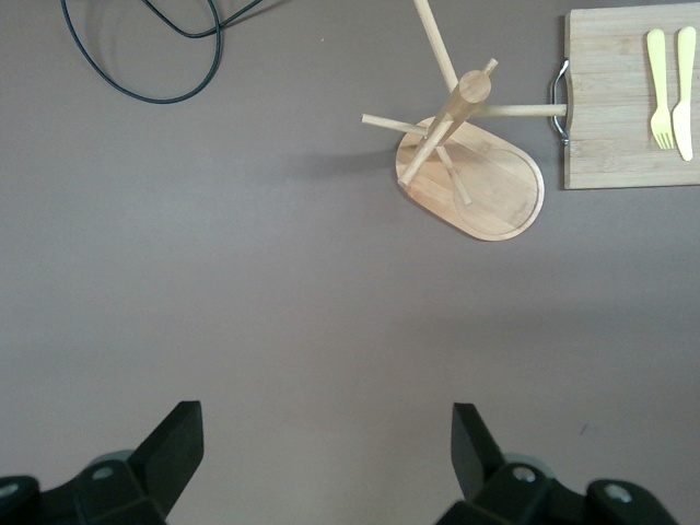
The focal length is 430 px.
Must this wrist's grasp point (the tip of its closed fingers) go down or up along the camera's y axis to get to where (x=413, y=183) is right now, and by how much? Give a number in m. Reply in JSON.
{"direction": "up", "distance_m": 0.180}

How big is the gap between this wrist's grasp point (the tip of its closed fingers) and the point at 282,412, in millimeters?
512

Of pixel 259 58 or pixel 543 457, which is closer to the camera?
pixel 259 58

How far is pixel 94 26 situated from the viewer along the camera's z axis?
60.1cm

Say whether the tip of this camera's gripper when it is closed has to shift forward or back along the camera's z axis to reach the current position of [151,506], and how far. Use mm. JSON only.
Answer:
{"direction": "back", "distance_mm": 76}

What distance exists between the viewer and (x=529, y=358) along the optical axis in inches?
24.59

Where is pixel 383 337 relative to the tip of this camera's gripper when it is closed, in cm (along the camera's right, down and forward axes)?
(5.4, 4.1, 46.3)

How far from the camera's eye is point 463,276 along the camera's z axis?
617 millimetres

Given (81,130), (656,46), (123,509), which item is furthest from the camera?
(81,130)

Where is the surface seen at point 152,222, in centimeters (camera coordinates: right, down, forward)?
(-29.6, -6.6, 62.1)

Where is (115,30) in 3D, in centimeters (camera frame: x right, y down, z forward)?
(-34.1, -33.9, 60.1)

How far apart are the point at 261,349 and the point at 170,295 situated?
15.8 cm

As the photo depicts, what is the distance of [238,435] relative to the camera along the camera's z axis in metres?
0.646

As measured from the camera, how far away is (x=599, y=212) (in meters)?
0.603

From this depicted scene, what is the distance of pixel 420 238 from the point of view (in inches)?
24.16

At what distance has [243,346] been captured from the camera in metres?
0.633

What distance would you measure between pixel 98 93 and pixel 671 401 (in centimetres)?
95.3

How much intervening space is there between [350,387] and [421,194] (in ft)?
0.994

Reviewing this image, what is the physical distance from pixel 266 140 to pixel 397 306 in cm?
30.6

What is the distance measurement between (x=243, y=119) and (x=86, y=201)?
263mm

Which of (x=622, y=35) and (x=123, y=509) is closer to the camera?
(x=123, y=509)

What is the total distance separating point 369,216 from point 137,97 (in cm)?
37.6

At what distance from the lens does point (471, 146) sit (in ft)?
1.937

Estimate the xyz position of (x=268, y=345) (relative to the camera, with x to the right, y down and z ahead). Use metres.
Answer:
(-0.127, 0.116, 0.632)

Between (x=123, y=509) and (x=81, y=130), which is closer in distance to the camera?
(x=123, y=509)

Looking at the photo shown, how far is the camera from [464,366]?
24.74 inches

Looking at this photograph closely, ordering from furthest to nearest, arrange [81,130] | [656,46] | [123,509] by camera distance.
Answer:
[81,130], [656,46], [123,509]
